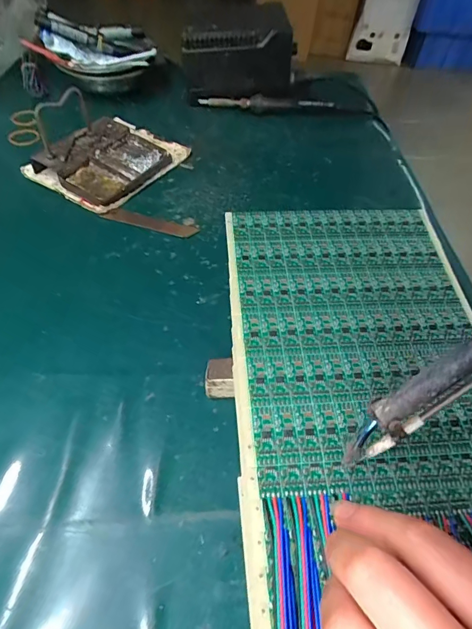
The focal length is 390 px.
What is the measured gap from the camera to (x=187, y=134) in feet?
1.652

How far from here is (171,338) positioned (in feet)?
1.010

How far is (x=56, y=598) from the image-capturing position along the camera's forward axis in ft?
0.668

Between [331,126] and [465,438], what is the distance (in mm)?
457

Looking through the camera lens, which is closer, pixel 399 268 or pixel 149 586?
pixel 149 586

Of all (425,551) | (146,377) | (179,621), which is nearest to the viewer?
(425,551)

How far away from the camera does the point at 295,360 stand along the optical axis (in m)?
0.241

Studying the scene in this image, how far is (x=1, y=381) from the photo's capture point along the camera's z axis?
0.279 m

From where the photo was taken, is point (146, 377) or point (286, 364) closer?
point (286, 364)

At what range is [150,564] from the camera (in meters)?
0.214

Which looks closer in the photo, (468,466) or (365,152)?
(468,466)

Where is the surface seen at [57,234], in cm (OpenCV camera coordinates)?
(-17.1, -7.7, 37.2)

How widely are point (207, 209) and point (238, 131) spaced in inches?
6.99

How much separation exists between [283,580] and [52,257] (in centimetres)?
31.4

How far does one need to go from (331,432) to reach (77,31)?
0.588 meters

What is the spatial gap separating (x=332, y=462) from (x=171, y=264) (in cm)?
22.3

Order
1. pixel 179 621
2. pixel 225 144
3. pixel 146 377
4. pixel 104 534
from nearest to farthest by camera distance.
pixel 179 621, pixel 104 534, pixel 146 377, pixel 225 144

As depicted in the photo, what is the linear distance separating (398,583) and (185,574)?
13.0cm

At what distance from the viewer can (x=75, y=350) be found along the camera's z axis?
295 mm

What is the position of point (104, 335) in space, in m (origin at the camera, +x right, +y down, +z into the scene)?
(-0.103, 0.016, 0.306)

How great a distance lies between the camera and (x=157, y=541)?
0.726 feet

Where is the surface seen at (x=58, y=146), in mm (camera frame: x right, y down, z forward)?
(-189, -178, 413)

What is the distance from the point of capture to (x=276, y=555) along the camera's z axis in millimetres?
186
